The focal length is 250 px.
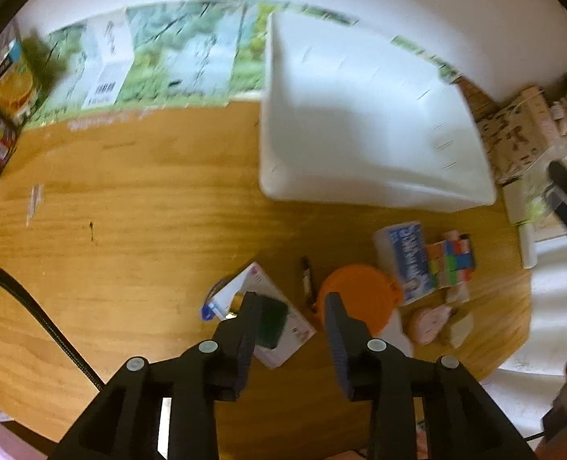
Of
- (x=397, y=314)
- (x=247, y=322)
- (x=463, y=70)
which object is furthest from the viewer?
(x=463, y=70)

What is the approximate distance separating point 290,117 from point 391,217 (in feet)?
0.583

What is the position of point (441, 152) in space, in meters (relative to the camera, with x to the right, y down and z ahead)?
(0.261, -0.131, 0.333)

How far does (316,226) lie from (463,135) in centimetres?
28.2

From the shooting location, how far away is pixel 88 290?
187 mm

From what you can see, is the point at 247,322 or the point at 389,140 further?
the point at 389,140

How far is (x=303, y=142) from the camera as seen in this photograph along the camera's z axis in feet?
0.911

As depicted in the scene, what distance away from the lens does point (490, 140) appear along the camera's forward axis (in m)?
0.369

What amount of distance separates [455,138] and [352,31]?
0.226 meters

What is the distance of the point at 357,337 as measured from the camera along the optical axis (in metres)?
0.080

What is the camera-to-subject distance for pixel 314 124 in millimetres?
288

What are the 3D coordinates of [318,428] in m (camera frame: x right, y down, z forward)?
(0.039, 0.227, 0.211)

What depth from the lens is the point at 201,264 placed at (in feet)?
0.735

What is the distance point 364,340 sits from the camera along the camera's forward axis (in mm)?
78

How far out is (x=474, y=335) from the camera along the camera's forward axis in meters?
0.294

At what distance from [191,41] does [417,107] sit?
38.5cm

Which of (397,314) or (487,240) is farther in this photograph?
(487,240)

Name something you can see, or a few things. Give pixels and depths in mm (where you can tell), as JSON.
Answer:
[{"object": "wooden table", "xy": [129, 230], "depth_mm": 212}, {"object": "white bin", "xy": [370, 129], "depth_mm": 311}, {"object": "blue-and-white pack", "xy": [406, 262], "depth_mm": 241}, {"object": "black cable", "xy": [29, 302]}, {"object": "multicoloured cube", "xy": [452, 262], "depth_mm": 235}, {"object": "pen", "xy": [308, 278], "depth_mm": 234}]
